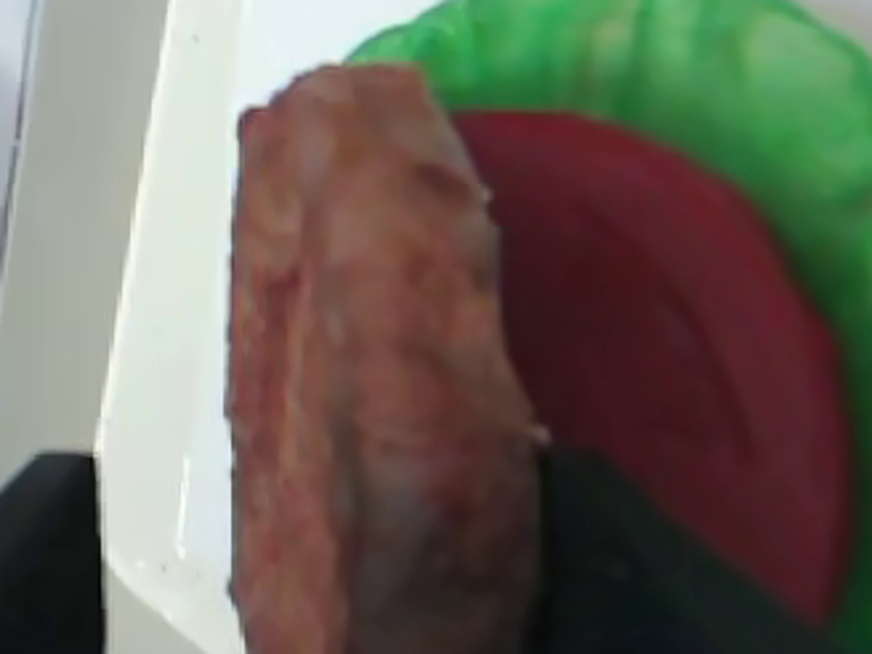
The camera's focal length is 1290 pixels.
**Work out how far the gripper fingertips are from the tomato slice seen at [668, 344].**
About 0.053 metres

